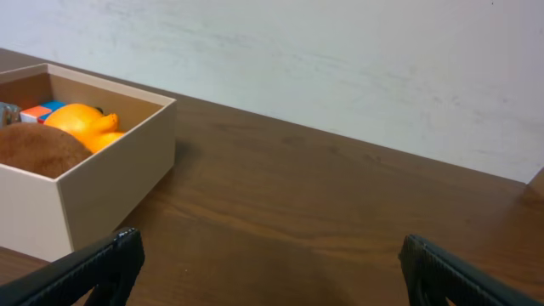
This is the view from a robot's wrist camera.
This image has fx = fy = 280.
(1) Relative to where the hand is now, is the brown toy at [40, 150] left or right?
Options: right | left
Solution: left
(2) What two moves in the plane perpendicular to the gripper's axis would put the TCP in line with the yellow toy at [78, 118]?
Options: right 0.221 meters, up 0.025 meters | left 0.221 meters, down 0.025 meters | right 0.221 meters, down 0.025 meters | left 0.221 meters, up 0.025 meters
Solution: left 0.221 meters, down 0.025 meters
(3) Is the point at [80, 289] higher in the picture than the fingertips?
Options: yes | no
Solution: no
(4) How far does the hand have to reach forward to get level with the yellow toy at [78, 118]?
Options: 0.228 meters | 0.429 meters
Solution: 0.228 meters
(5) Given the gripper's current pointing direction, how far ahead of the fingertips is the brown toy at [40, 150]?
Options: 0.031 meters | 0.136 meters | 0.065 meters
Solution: 0.136 meters
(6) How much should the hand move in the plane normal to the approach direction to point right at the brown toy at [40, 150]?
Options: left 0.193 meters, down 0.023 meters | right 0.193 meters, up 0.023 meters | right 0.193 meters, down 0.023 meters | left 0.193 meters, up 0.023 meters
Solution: left 0.193 meters, down 0.023 meters
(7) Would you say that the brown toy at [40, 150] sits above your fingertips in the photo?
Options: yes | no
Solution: yes
